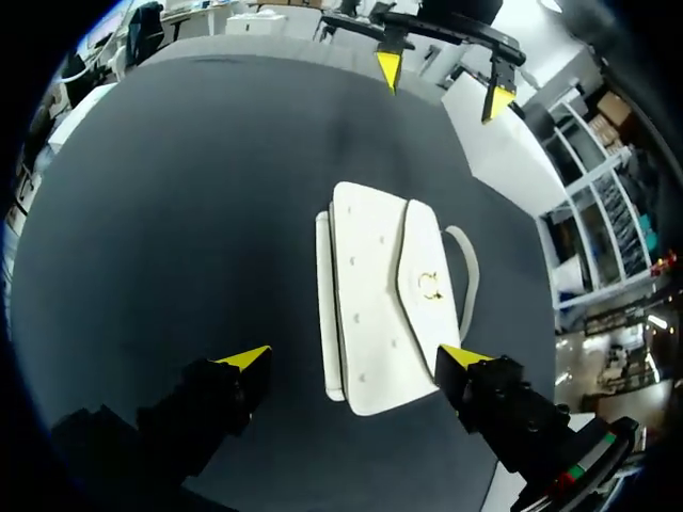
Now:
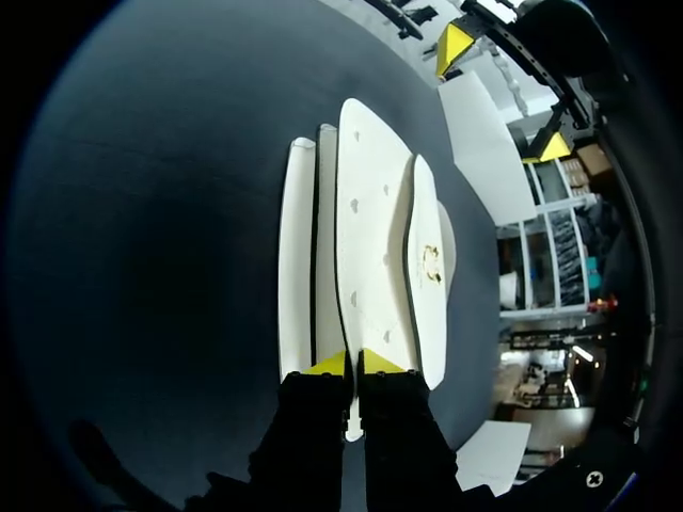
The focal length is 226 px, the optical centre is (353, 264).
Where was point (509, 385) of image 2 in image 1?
[592, 374]
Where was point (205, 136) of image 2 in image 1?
[254, 228]
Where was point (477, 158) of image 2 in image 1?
[491, 162]
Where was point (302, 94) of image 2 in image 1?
[314, 170]
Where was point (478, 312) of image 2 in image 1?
[527, 310]
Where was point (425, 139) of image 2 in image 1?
[432, 162]
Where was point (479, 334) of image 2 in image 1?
[530, 330]
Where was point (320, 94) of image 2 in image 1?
[329, 164]
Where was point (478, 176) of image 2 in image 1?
[499, 178]
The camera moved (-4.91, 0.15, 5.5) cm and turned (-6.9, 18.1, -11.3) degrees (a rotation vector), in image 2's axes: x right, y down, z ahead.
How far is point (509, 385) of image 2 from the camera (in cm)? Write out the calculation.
In image 1: (592, 374)
Lens distortion: too large to triangulate
Depth by eye ≈ 275.6 cm
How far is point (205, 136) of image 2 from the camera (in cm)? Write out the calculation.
In image 1: (254, 228)
Lens distortion: too large to triangulate
Depth by eye ≈ 10.9 cm
